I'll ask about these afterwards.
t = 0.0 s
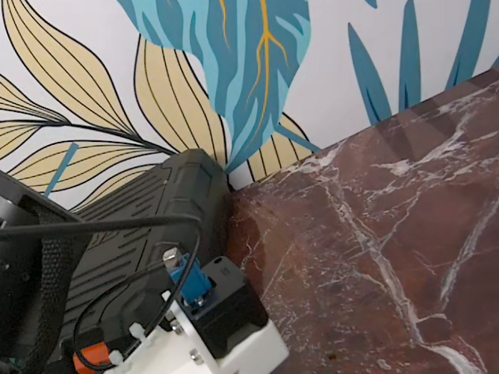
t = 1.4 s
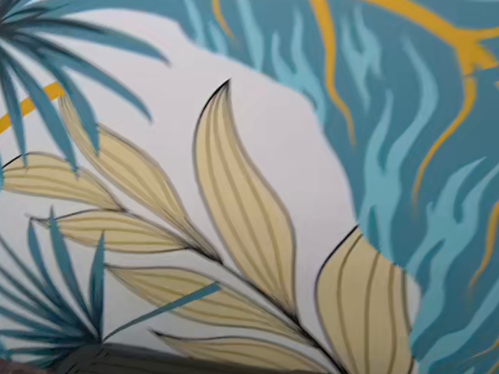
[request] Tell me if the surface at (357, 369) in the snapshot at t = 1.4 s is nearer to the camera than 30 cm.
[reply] No
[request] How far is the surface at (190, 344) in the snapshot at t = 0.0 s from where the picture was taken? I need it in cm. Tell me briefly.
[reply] It's 22.8 cm away.
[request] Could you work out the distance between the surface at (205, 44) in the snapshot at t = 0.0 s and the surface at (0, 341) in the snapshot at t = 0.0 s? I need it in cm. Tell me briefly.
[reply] It comes to 44.4 cm.
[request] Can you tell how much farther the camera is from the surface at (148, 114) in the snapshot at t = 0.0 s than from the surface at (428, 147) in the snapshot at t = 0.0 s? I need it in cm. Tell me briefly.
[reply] 11.8 cm.
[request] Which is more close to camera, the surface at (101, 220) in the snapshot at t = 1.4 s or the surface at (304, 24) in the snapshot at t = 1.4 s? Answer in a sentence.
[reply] The surface at (304, 24) in the snapshot at t = 1.4 s is in front.
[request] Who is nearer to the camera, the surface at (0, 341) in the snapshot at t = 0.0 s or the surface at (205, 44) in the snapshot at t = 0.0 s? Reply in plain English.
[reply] Closer: the surface at (0, 341) in the snapshot at t = 0.0 s
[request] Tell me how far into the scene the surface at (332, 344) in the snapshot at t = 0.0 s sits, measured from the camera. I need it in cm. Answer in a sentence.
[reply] The camera is 35.4 cm from the surface at (332, 344) in the snapshot at t = 0.0 s.
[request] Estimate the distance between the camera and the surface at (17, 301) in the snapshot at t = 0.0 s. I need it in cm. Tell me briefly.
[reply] I'd say 17.3 cm.
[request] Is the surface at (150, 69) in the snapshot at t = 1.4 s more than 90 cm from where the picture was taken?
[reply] No
